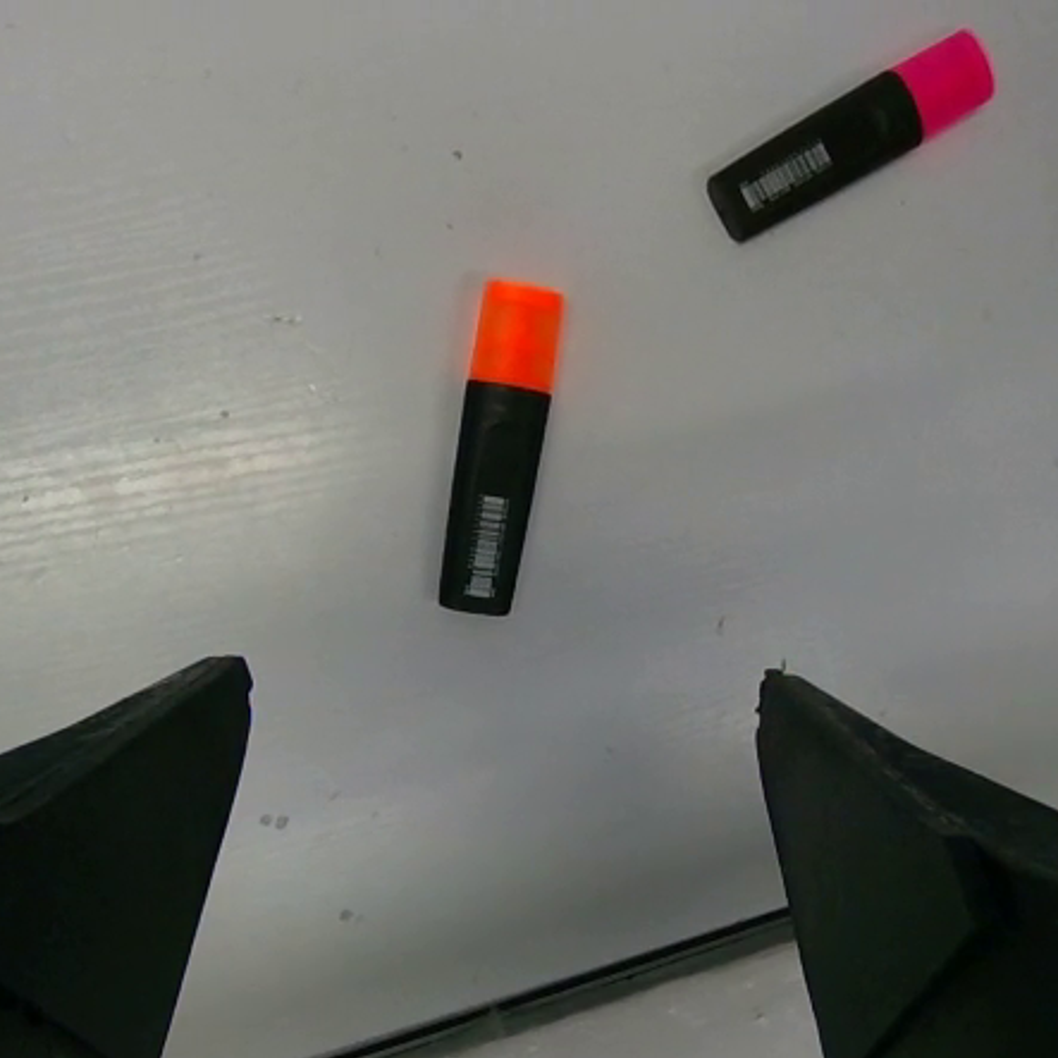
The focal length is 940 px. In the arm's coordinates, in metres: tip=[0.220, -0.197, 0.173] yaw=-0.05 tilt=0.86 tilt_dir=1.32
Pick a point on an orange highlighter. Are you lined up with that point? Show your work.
Orange highlighter: at (497, 466)
Going straight down, the gripper lands at: (405, 610)
Offset right in the image ≈ 0.027 m
Offset up in the image ≈ 0.046 m
Image right, in the arm's axes = (cos(yaw), sin(yaw)) = (cos(-0.05), sin(-0.05)) = (0.999, -0.050)
Image up, in the arm's axes = (-sin(yaw), cos(yaw)) = (0.050, 0.999)
Move = offset right × image right + offset up × image up = 0.027 × (0.999, -0.050) + 0.046 × (0.050, 0.999) = (0.029, 0.045) m
Target = tip + move = (0.220, -0.197) + (0.029, 0.045) = (0.249, -0.152) m
Distance to move = √(0.029² + 0.045²) = 0.054 m
Lined up (within 0.02 m)? 0.054 ≥ 0.02, so no
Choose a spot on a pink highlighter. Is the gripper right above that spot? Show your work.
Pink highlighter: at (849, 137)
Going straight down, the gripper lands at: (405, 610)
Offset right in the image ≈ 0.142 m
Offset up in the image ≈ 0.158 m
Image right, in the arm's axes = (cos(yaw), sin(yaw)) = (cos(-0.05), sin(-0.05)) = (0.999, -0.050)
Image up, in the arm's axes = (-sin(yaw), cos(yaw)) = (0.050, 0.999)
Move = offset right × image right + offset up × image up = 0.142 × (0.999, -0.050) + 0.158 × (0.050, 0.999) = (0.150, 0.151) m
Target = tip + move = (0.220, -0.197) + (0.150, 0.151) = (0.370, -0.046) m
Distance to move = √(0.150² + 0.151²) = 0.213 m
Lined up (within 0.02 m)? 0.213 ≥ 0.02, so no
